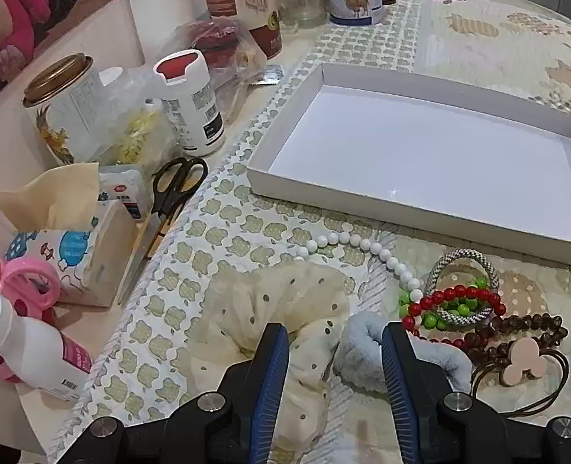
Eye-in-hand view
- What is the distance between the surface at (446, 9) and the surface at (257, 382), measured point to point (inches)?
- about 32.1in
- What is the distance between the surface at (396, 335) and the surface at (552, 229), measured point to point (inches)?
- about 10.4in
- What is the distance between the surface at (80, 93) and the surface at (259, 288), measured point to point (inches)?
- about 10.0in
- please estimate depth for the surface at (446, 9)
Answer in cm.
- about 61.8cm
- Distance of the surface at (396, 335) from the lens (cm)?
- about 10.8cm
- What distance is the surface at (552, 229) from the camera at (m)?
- about 0.267m
